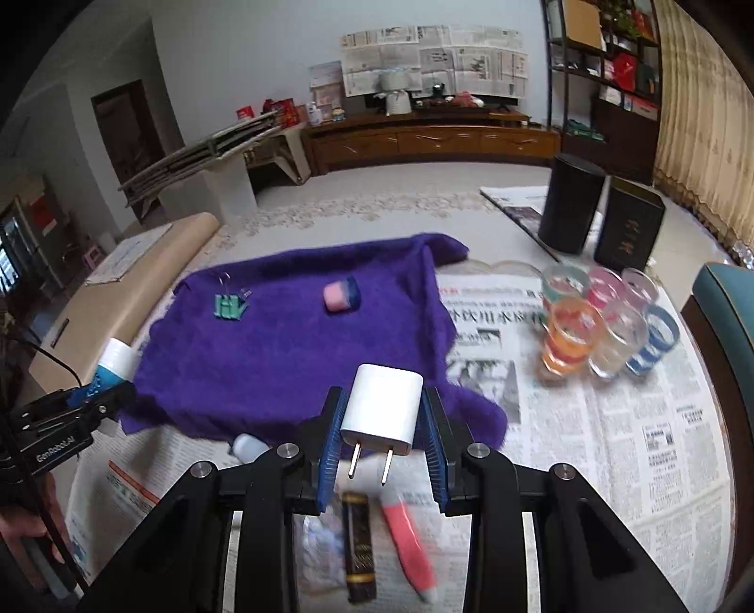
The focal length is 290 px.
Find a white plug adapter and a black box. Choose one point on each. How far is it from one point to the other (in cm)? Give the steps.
White plug adapter: pixel (386, 396), depth ~ 10.4 cm
Black box: pixel (624, 252), depth ~ 25.6 cm
Gap in the image plane ~ 31.6 cm
Depth gap = 25.6 - 10.4 = 15.2 cm
Total distance = sqrt(gap in the image plane**2 + depth gap**2) = sqrt(31.6**2 + 15.2**2) = 35.1 cm
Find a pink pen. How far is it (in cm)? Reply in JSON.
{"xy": [417, 569], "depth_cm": 12.6}
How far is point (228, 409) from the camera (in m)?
0.19
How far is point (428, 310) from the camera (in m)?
0.24
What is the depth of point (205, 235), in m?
0.49
